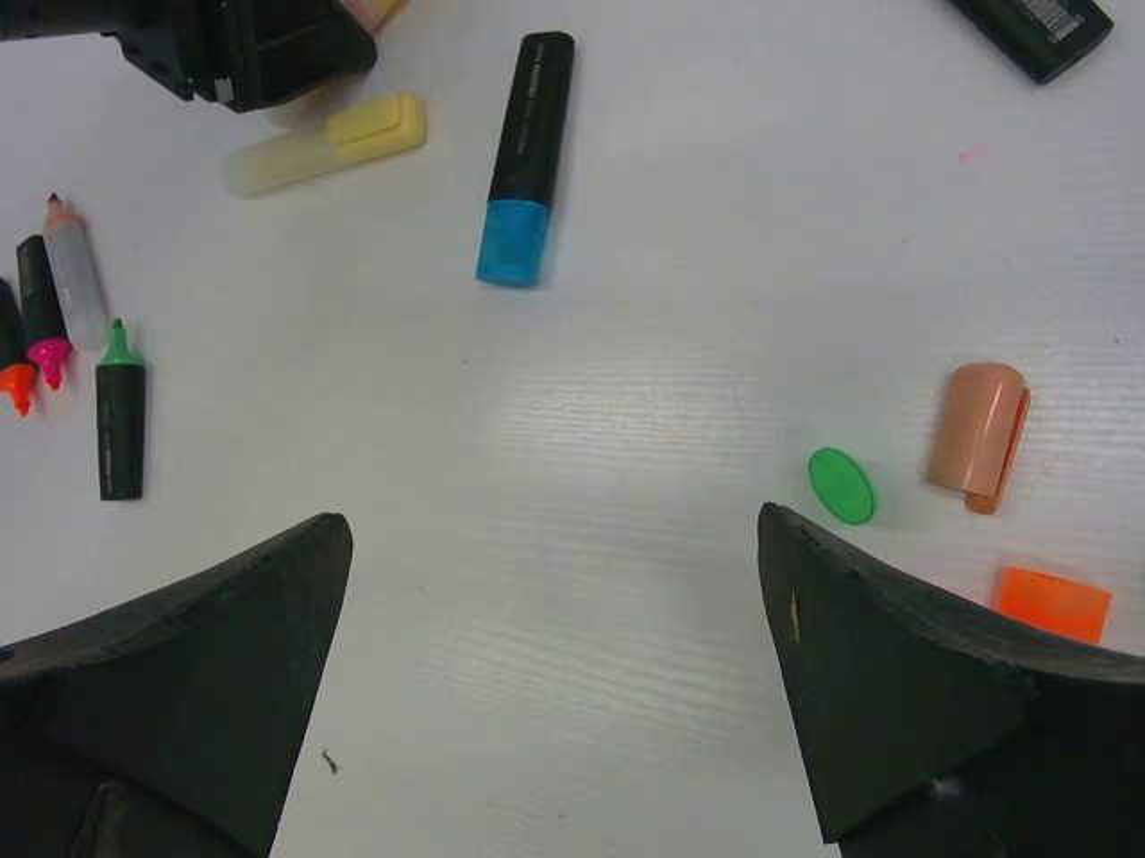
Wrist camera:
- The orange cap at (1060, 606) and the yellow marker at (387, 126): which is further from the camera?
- The yellow marker, I'd say.
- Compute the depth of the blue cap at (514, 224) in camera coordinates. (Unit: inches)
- It's about 11 in away.
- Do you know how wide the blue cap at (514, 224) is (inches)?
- I'd say 1 in.
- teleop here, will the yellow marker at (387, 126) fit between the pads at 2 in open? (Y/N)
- Y
